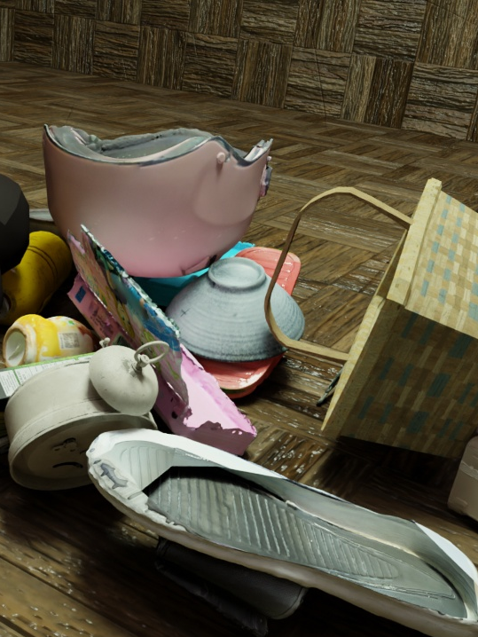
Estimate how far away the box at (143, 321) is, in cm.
68.6
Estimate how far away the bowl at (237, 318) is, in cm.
77.5
